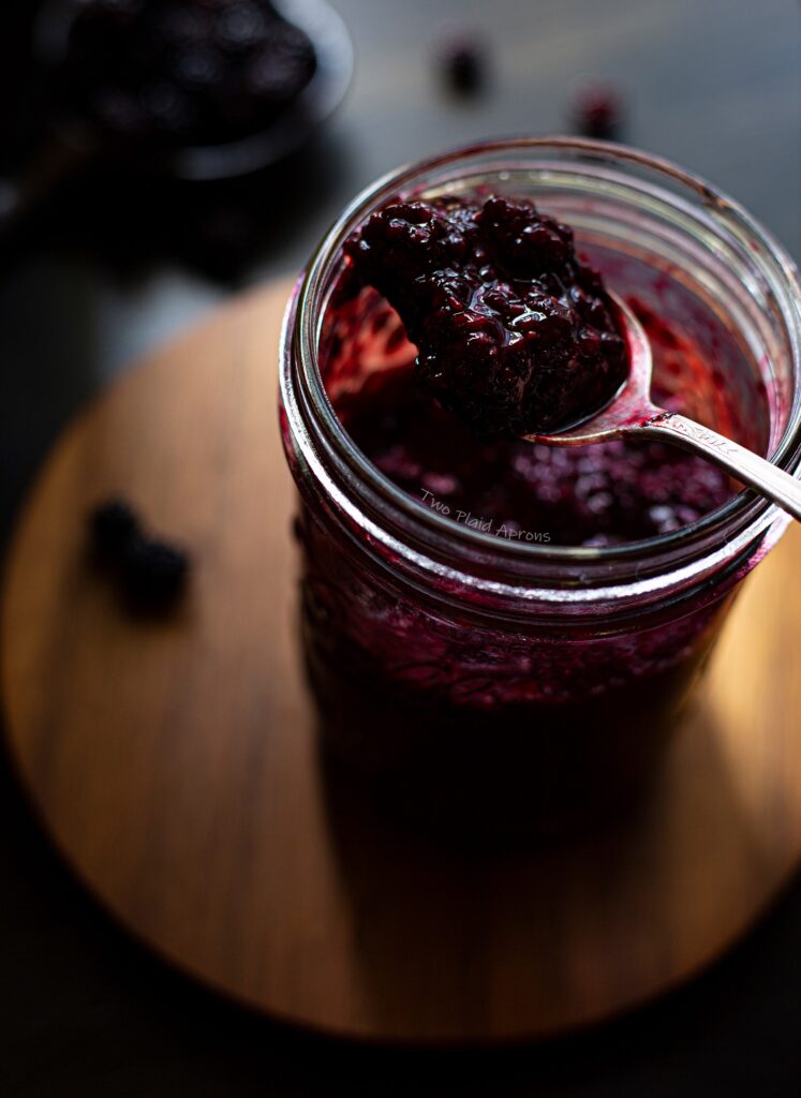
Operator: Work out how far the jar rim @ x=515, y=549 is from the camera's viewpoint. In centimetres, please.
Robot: Approximately 29.0 cm.
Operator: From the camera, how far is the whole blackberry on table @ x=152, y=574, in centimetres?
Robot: About 41.7 cm from the camera.
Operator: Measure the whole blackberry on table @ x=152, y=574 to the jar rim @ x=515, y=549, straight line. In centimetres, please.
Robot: Somewhere around 14.7 cm.
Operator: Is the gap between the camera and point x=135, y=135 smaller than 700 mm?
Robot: yes
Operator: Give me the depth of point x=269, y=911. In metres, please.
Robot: Close to 0.392 m.
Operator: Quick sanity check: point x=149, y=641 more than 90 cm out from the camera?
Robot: no
